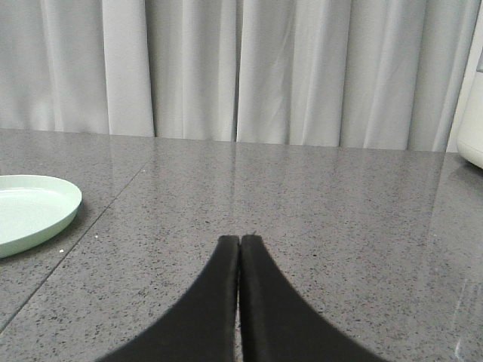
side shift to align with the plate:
24 centimetres left
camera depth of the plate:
45 centimetres
